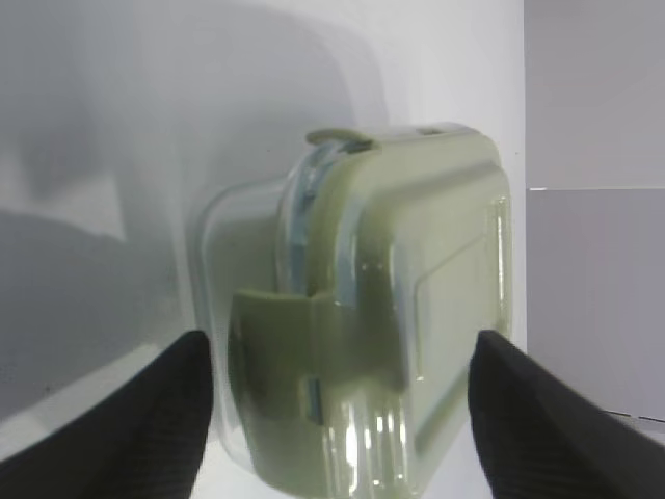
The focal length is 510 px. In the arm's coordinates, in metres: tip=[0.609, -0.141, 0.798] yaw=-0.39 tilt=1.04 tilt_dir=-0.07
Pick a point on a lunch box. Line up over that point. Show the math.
Lunch box: at (395, 301)
Going straight down, the gripper lands at: (344, 383)
Error right in the picture ≈ 0.005 m
Error up in the picture ≈ 0.019 m
Picture right, in the arm's axes = (cos(yaw), sin(yaw)) = (cos(-0.39), sin(-0.39)) = (0.925, -0.380)
Picture up, in the arm's axes = (-sin(yaw), cos(yaw)) = (0.380, 0.925)
Move = error right × picture right + error up × picture up = 0.005 × (0.925, -0.380) + 0.019 × (0.380, 0.925) = (0.012, 0.016) m
Target = tip + move = (0.609, -0.141) + (0.012, 0.016) = (0.621, -0.125) m
Length of the move = √(0.012² + 0.016²) = 0.02000 m
Lined up before moving (within 0.02 m)? 0.02000 ≥ 0.02, so no
